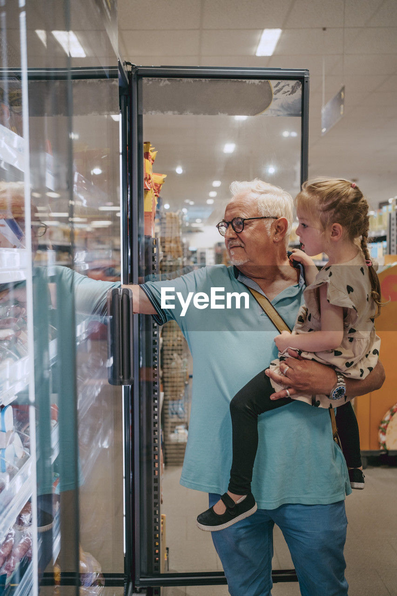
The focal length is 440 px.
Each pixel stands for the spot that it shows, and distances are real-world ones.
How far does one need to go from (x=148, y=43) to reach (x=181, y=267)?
2918 mm

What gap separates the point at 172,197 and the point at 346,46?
10.1 feet

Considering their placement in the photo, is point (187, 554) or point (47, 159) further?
point (187, 554)

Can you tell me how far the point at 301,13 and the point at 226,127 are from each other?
223cm

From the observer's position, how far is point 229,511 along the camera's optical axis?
1.46 m

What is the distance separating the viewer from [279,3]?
124 inches

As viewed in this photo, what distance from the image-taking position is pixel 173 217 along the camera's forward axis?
185 centimetres

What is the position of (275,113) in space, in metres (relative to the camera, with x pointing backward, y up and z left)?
(-1.76, 0.74, -0.31)

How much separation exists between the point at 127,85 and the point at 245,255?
0.82 metres

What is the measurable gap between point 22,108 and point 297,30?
362 cm

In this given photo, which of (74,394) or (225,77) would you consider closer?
(74,394)

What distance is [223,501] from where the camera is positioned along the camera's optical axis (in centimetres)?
147

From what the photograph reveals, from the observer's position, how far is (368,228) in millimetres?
1470

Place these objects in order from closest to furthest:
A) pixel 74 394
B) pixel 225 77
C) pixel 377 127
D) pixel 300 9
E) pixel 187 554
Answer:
pixel 74 394
pixel 225 77
pixel 187 554
pixel 300 9
pixel 377 127

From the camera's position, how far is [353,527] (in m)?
2.33

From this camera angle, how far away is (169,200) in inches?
72.8

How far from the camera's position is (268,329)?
5.00ft

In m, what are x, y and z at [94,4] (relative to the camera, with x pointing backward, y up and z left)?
(-1.11, 0.75, 0.26)

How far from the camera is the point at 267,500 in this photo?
4.92 feet

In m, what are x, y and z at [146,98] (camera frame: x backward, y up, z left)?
(-1.72, 0.79, 0.20)

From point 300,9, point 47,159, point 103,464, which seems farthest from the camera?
point 300,9

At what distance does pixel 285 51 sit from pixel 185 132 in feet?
9.42

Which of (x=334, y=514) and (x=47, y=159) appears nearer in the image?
(x=47, y=159)
